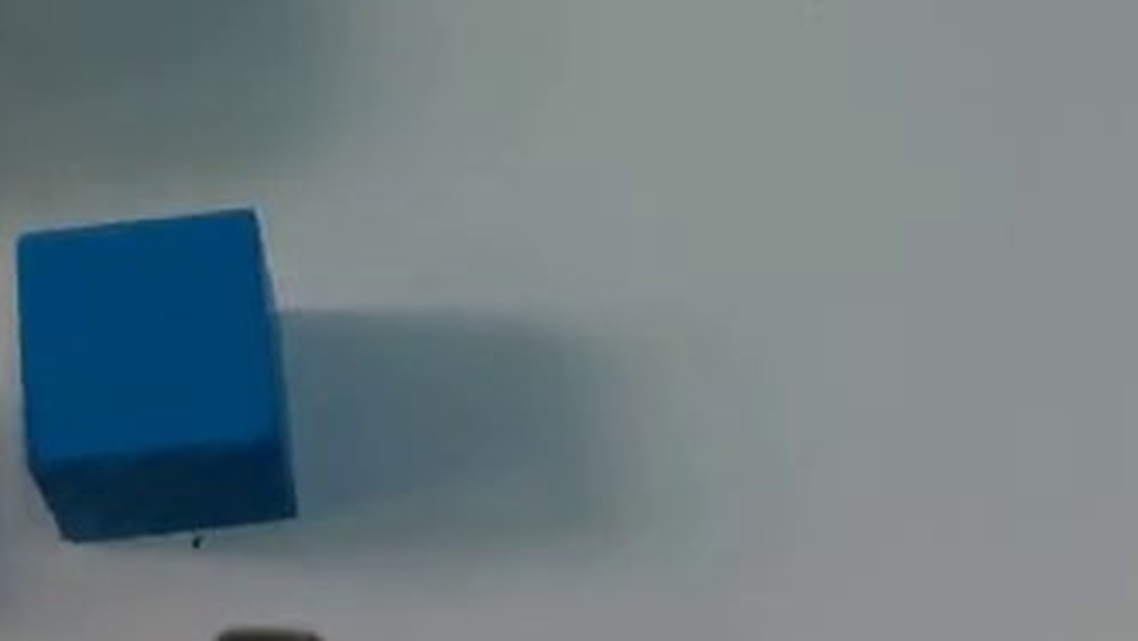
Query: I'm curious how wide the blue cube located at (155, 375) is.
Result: 5.0 cm.
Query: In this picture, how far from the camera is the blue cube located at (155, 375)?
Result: 40.7 cm.
